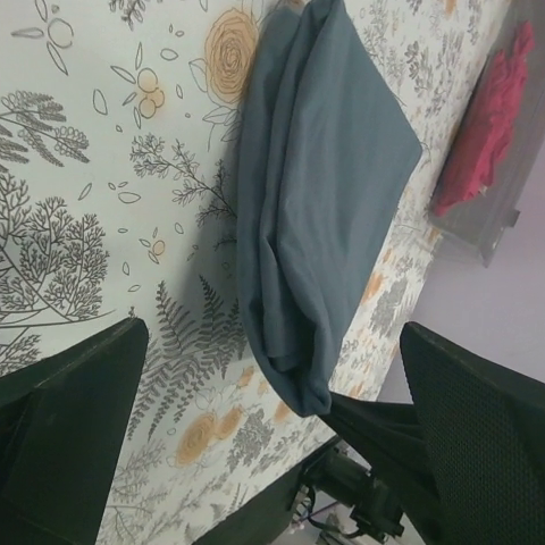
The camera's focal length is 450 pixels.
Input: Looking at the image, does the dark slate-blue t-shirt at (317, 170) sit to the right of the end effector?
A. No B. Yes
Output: B
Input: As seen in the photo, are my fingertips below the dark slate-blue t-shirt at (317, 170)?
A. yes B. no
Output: A
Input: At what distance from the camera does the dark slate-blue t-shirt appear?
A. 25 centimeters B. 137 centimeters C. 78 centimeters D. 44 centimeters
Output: A
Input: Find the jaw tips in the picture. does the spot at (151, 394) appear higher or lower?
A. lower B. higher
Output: A
